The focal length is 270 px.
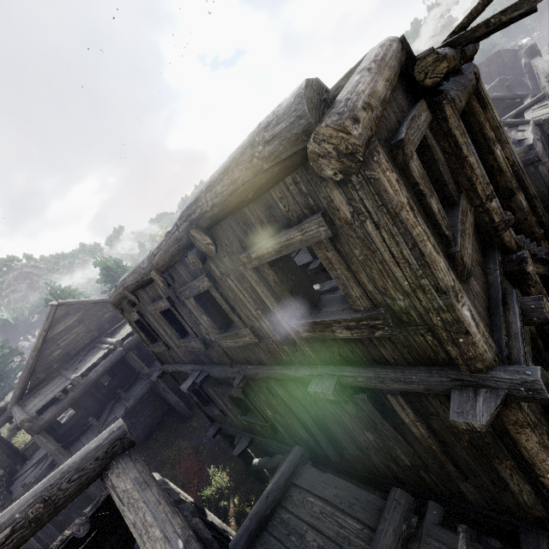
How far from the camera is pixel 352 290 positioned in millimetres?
2770

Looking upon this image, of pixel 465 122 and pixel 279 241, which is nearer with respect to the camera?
pixel 279 241

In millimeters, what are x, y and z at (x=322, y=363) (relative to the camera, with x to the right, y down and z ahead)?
(700, 1282, 3963)

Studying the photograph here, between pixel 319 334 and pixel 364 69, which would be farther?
pixel 319 334

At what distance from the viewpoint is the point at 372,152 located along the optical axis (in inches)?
82.6

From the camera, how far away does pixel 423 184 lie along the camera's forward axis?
260cm

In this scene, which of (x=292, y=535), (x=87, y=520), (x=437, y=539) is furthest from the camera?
(x=87, y=520)

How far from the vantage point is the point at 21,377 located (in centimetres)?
1356

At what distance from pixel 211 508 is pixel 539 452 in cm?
1196

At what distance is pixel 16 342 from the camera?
225 ft

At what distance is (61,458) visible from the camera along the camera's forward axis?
11.8 m

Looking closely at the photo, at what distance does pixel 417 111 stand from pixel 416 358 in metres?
2.63

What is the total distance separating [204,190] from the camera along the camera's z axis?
10.7 ft

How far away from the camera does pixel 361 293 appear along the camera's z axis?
274cm

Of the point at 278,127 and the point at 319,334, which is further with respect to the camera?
the point at 319,334

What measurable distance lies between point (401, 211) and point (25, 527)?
5.30 metres

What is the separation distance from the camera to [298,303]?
3420 mm

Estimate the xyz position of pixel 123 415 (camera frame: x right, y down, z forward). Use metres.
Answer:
(-7.17, 6.69, 13.01)

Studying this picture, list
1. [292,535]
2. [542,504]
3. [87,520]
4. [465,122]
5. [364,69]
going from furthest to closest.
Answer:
[87,520], [465,122], [292,535], [542,504], [364,69]

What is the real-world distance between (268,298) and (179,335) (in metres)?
4.00

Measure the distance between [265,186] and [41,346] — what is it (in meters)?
17.4

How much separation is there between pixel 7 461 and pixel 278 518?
19.5m

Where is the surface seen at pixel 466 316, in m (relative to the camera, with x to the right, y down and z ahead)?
(1.68, 0.37, 2.41)
